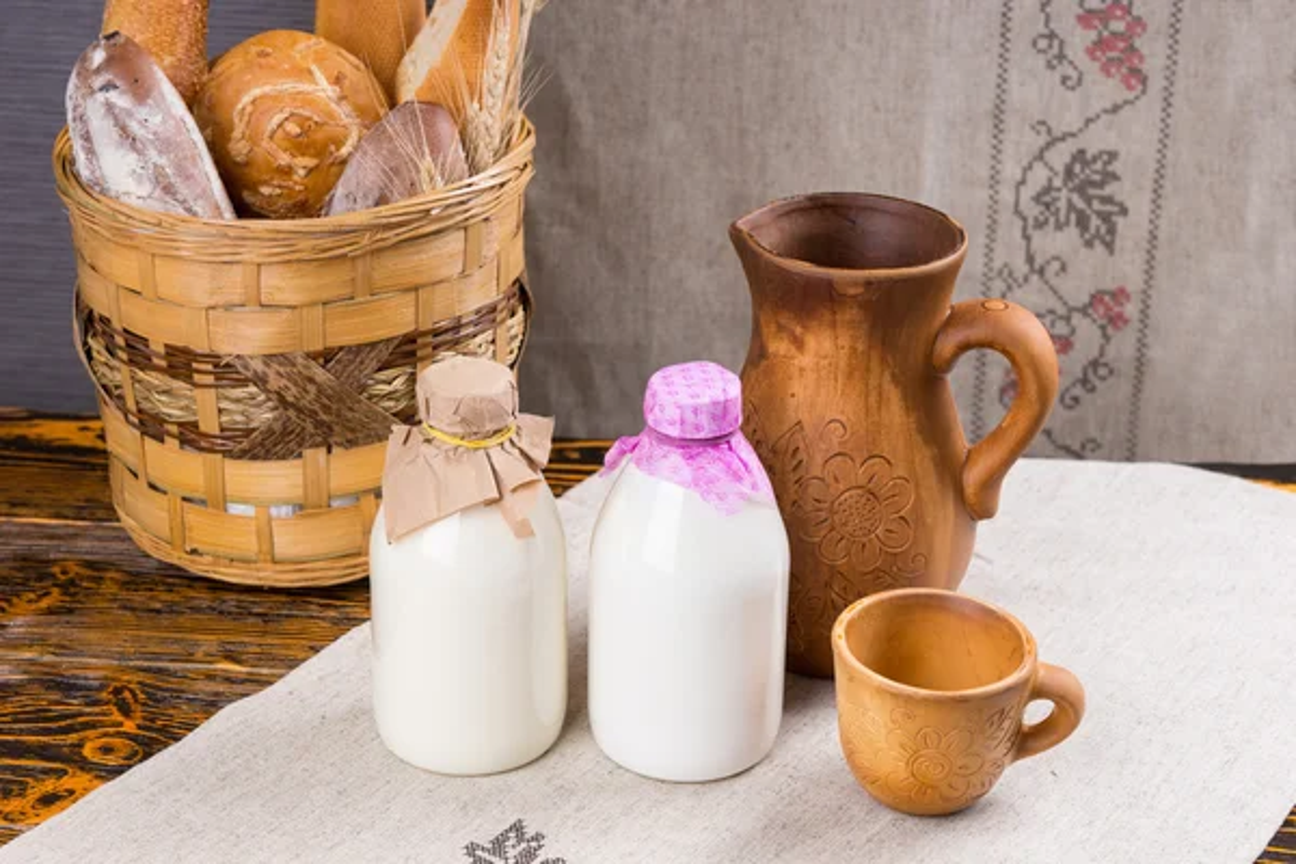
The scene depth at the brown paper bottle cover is 1.4 m.
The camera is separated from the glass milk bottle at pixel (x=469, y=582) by 1.4 m.
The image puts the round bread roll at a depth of 1.5 m.
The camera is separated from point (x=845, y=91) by 1.8 m.
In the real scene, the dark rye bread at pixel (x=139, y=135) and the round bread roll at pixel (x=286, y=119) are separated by 0.1 m, point to point.
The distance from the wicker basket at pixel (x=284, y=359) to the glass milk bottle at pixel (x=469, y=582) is 0.2 m.
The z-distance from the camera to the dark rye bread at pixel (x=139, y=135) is 1.5 m.
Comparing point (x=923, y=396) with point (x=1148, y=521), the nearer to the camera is point (x=923, y=396).
